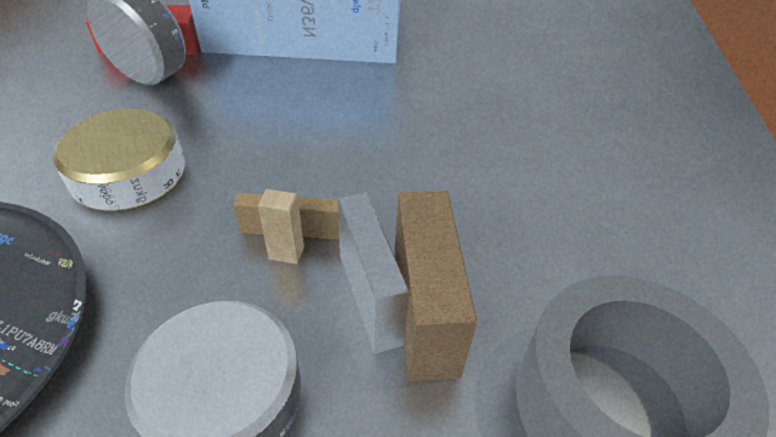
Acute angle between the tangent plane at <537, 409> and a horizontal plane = 90 deg
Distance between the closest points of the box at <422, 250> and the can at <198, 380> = 2.4 inches
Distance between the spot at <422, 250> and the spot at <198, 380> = 5.2 inches
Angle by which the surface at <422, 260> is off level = 0 deg
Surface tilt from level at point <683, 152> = 0 deg
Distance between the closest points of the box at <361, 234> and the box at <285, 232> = 1.0 inches
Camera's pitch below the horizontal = 47 deg
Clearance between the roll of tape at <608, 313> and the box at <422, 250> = 1.2 inches
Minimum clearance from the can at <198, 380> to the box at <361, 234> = 1.7 inches
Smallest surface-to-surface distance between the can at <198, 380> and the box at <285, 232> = 2.2 inches
